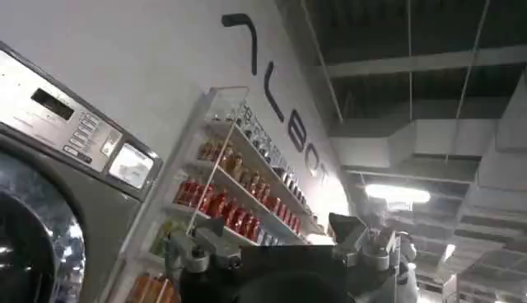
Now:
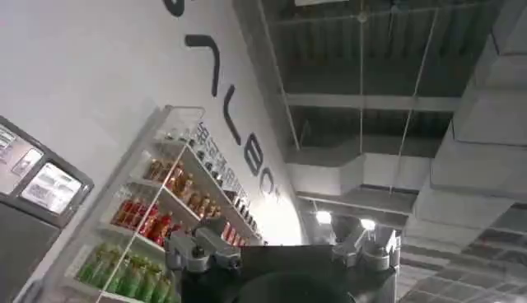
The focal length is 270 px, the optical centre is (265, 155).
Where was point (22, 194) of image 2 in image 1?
[110, 172]
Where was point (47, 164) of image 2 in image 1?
[125, 144]
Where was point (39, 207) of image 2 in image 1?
[124, 183]
